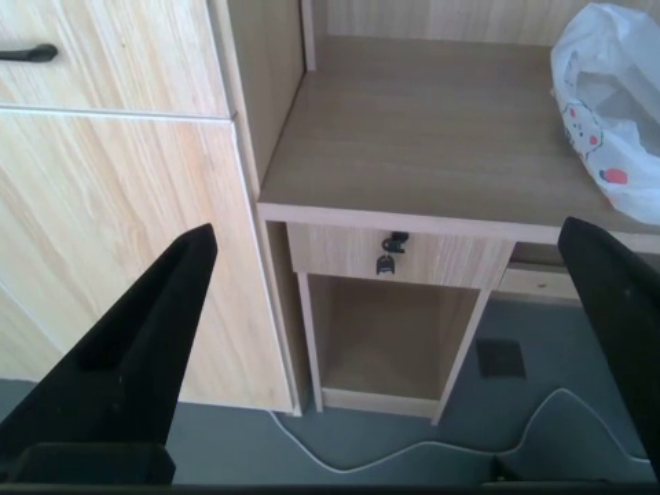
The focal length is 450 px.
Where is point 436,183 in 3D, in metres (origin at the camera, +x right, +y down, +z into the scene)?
(0.130, -0.077, 0.541)

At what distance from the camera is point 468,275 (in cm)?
58.7

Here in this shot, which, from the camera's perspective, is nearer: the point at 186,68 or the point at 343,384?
the point at 186,68

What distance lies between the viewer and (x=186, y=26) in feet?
1.25

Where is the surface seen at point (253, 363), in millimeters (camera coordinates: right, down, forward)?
(-135, 208, 801)

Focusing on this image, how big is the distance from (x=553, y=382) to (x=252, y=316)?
77.4cm

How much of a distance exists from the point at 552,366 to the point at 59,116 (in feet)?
3.61

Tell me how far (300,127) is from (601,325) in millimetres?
548

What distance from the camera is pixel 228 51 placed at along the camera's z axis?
16.05 inches

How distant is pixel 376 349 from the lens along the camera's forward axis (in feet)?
3.27

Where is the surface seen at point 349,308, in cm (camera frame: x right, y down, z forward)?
(4.9, 14.6, 106.1)

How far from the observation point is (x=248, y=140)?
0.48m

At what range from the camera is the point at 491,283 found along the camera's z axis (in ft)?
1.95

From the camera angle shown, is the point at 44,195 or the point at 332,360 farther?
the point at 332,360

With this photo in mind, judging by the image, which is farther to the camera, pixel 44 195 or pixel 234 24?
pixel 44 195

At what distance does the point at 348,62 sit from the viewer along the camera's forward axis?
727 millimetres

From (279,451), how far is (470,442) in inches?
16.49

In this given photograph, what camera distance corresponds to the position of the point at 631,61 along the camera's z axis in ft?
1.96

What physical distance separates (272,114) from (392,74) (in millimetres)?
244

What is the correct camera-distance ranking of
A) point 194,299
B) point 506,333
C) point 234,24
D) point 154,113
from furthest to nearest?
1. point 506,333
2. point 154,113
3. point 234,24
4. point 194,299

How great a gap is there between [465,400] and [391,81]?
0.73 m

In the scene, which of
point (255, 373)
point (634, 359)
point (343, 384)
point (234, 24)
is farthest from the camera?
point (343, 384)

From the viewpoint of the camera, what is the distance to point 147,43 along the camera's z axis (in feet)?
1.29
